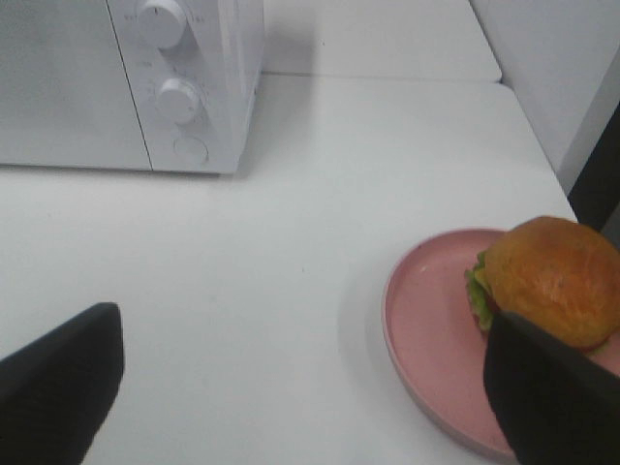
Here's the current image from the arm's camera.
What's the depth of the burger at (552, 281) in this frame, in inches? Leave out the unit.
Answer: 12.4
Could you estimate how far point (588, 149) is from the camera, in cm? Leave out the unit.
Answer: 51.4
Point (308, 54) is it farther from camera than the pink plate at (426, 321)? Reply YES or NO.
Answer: YES
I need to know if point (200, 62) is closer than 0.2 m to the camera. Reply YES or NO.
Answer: NO
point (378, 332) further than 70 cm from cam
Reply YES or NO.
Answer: NO
